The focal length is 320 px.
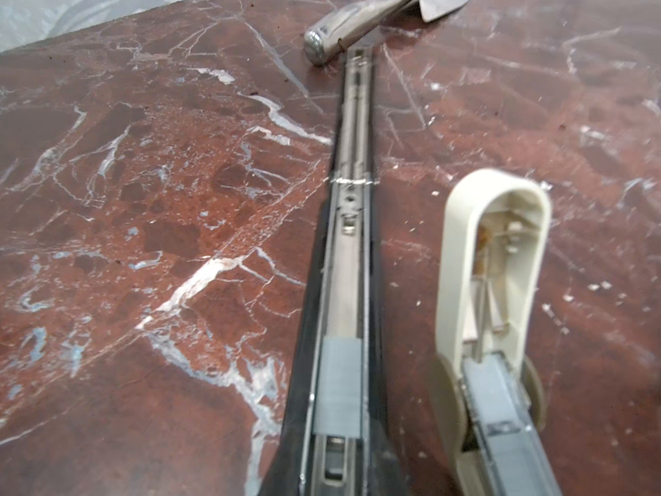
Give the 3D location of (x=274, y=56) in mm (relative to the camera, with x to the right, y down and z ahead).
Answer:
(-54, -171, 310)

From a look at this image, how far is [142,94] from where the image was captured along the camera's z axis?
272mm

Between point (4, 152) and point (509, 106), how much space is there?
0.36 metres

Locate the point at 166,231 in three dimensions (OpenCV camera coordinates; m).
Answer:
(-0.089, -0.008, 0.176)

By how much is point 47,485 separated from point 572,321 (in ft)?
0.67

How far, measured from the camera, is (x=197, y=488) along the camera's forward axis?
10.5 centimetres

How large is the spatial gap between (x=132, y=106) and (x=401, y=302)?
25.8 cm

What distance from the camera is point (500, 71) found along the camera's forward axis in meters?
0.28

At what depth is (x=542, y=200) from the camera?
8.1cm

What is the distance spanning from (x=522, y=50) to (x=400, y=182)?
8.67 inches

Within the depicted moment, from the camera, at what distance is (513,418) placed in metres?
0.10

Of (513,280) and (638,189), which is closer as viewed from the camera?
(513,280)

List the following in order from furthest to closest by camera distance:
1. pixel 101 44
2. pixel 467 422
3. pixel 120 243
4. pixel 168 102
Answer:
pixel 101 44
pixel 168 102
pixel 120 243
pixel 467 422

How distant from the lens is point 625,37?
1.030 feet

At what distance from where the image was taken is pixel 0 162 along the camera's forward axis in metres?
0.22

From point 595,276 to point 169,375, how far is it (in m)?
0.19

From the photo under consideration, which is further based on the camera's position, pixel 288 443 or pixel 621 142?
pixel 621 142

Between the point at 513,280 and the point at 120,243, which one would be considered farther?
the point at 120,243

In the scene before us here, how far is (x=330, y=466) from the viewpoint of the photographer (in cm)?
7.5

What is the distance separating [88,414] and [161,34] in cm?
37.7

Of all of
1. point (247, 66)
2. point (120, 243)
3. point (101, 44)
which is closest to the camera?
point (120, 243)

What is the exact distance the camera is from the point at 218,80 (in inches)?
11.15

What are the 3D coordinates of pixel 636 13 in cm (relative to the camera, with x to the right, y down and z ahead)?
(33.1, -23.8, 35.3)
